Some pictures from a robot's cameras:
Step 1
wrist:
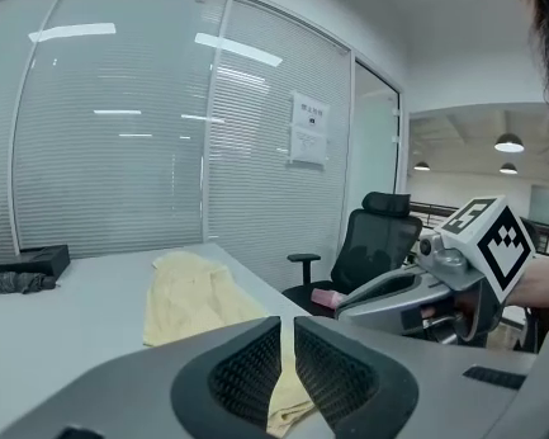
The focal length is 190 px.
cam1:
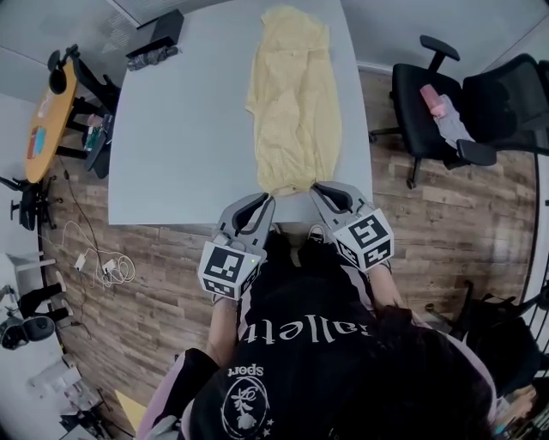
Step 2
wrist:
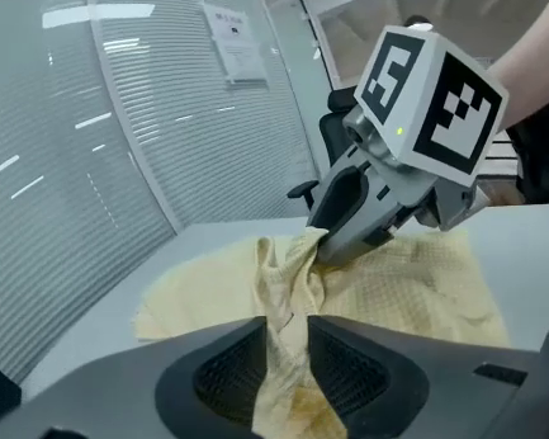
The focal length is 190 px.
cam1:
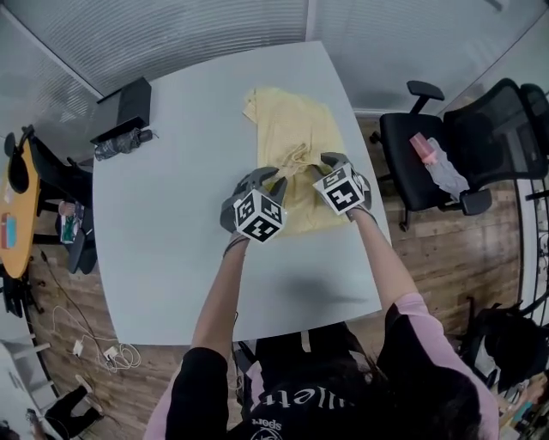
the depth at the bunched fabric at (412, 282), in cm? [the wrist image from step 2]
16.2
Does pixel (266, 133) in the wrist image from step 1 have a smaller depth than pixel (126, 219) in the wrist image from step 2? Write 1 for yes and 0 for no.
0
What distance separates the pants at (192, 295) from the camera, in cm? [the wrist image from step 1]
47.2
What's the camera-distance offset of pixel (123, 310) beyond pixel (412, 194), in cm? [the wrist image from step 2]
21.3
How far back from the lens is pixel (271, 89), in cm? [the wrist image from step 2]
101.0
